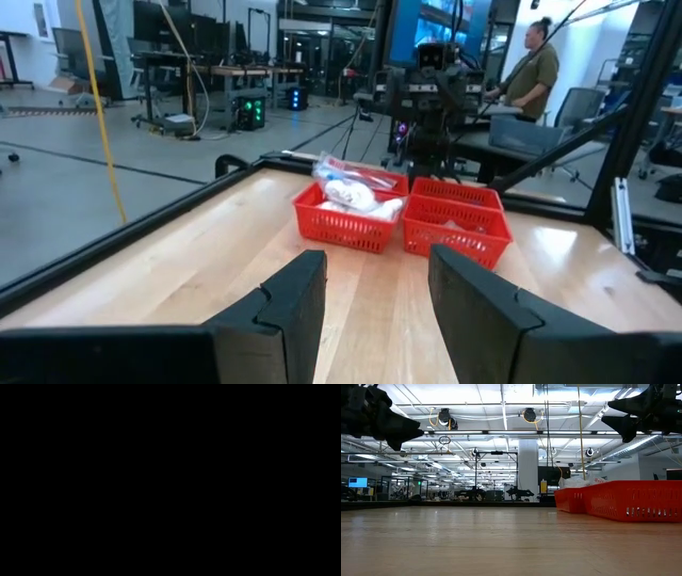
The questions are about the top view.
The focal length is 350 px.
<question>Please tell me whether the basket at x=352, y=226 or the spot at x=386, y=49 is farther from the camera.</question>
<answer>spot at x=386, y=49</answer>
<question>What's the z-distance of the spot at x=18, y=211 from the camera? Report lengths in millimetres. A rough figure will do. Digits only.</question>
<answer>2174</answer>
<question>Depth to the spot at x=71, y=62, please. Report lengths in millimetres. A rough figure will do. Digits only.</question>
<answer>4960</answer>
